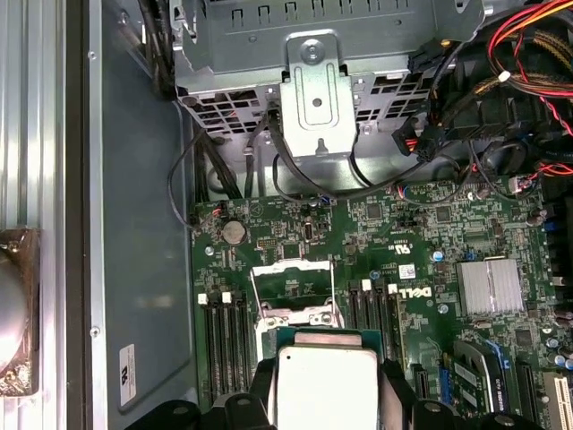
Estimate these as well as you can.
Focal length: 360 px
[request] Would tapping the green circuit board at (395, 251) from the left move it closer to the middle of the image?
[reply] No
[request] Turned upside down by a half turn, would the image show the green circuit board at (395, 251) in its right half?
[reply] No
